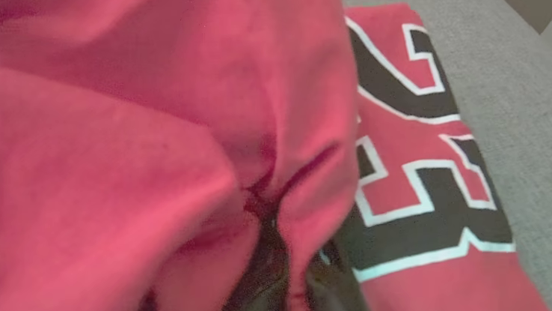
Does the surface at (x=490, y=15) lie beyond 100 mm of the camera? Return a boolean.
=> True
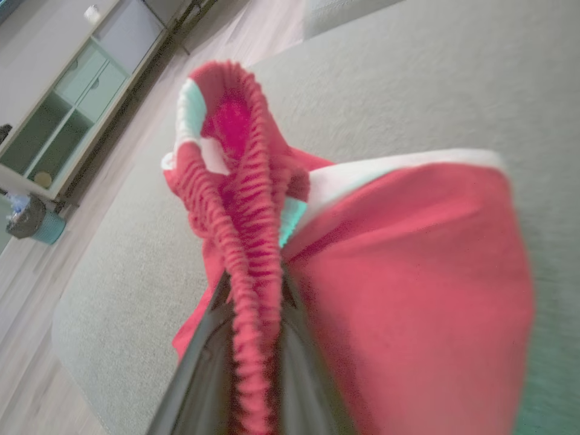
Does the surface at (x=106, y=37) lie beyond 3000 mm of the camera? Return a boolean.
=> False
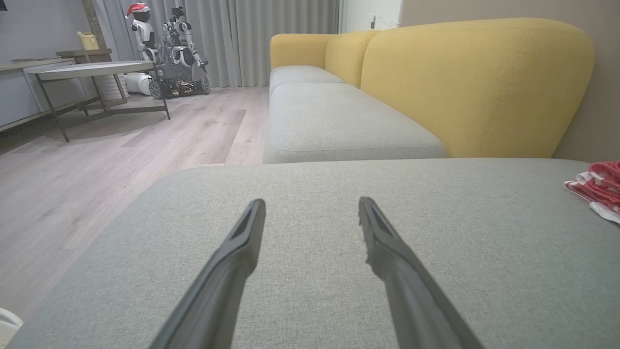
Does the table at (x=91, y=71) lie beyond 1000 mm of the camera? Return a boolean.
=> True
